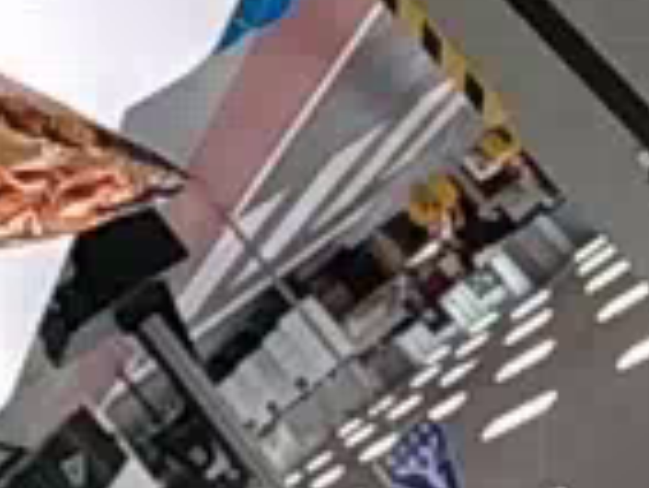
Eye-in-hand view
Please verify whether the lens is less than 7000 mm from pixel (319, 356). no
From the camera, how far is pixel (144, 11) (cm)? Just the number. 66.5
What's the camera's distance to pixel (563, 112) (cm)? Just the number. 264.6
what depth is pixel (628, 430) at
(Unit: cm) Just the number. 624.5
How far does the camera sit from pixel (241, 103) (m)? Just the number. 3.976
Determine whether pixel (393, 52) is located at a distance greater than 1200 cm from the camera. no
